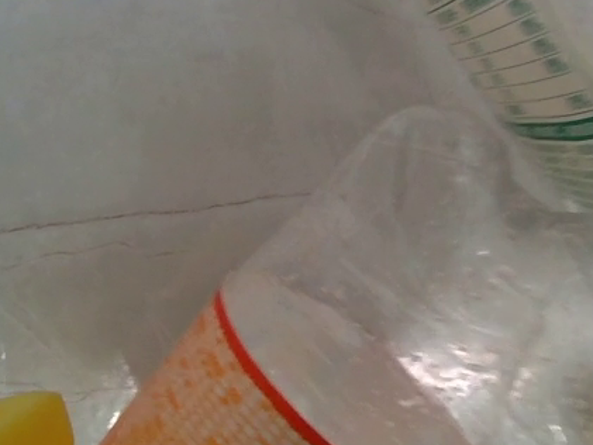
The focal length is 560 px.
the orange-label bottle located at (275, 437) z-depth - 0.07 meters
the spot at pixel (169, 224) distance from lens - 0.12 meters
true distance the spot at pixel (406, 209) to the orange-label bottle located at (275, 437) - 0.06 meters
